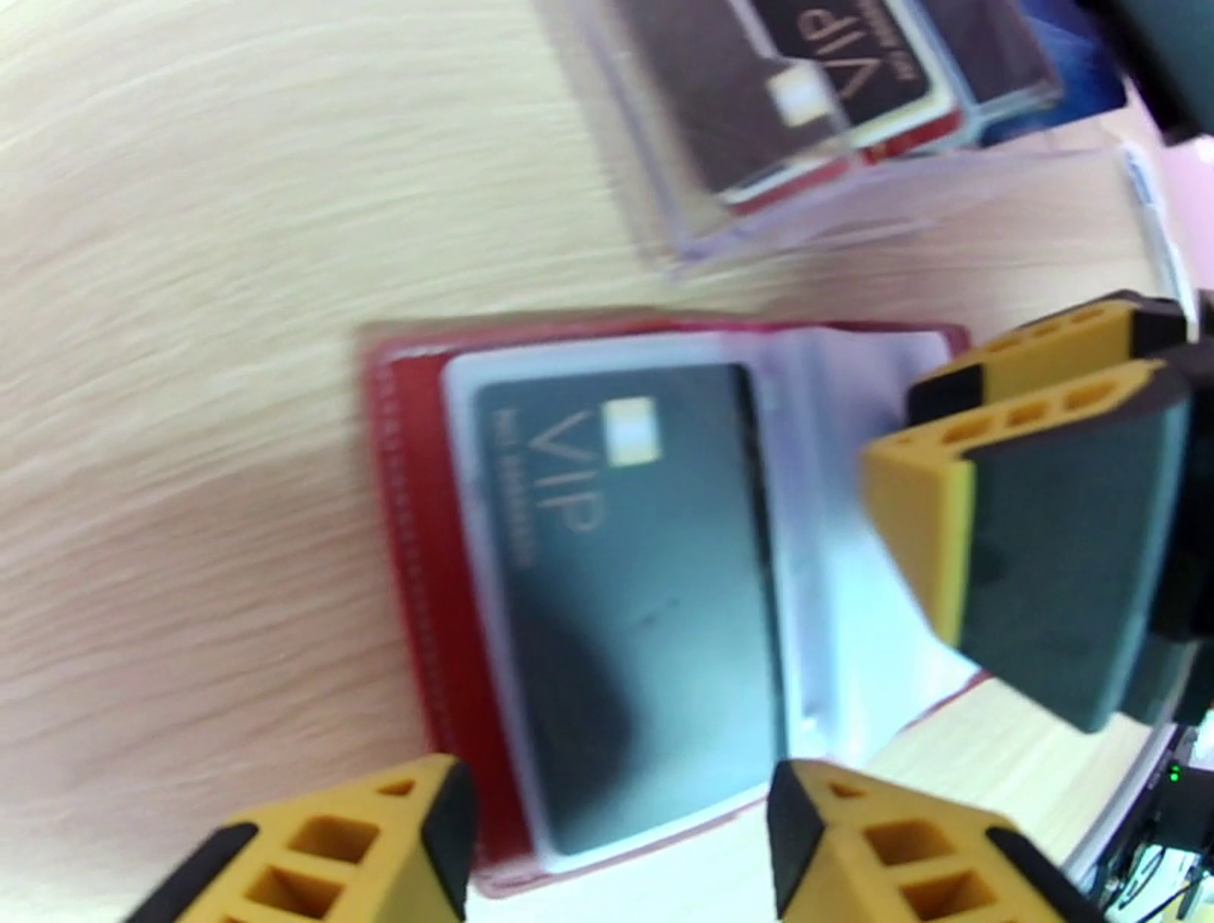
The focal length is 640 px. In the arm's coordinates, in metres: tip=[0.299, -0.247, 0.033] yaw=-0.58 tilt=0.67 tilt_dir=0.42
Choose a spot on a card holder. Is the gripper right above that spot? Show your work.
Card holder: at (401, 532)
Where the gripper would land: (584, 748)
Offset right in the image: about -0.032 m
Offset up in the image: about 0.039 m
Image right, in the arm's axes = (cos(yaw), sin(yaw)) = (cos(-0.58), sin(-0.58)) = (0.836, -0.548)
Image up, in the arm's axes = (-sin(yaw), cos(yaw)) = (0.548, 0.836)
Move = offset right * image right + offset up * image up = -0.032 * (0.836, -0.548) + 0.039 * (0.548, 0.836) = (-0.005, 0.050) m
New position = tip + move = (0.299, -0.247) + (-0.005, 0.050) = (0.294, -0.197) m
Distance to move = sqrt((-0.005)^2 + 0.050^2) = 0.050 m
Lined up (within 0.02 m)? 0.050 >= 0.02, so no
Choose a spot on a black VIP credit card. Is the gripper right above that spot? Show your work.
Black VIP credit card: at (638, 592)
Where the gripper would land: (584, 748)
Offset right in the image: about 0.010 m
Offset up in the image: about 0.029 m
Image right, in the arm's axes = (cos(yaw), sin(yaw)) = (cos(-0.58), sin(-0.58)) = (0.836, -0.548)
Image up, in the arm's axes = (-sin(yaw), cos(yaw)) = (0.548, 0.836)
Move = offset right * image right + offset up * image up = 0.010 * (0.836, -0.548) + 0.029 * (0.548, 0.836) = (0.024, 0.019) m
New position = tip + move = (0.299, -0.247) + (0.024, 0.019) = (0.323, -0.228) m
Distance to move = sqrt(0.024^2 + 0.019^2) = 0.031 m
Lined up (within 0.02 m)? 0.031 >= 0.02, so no
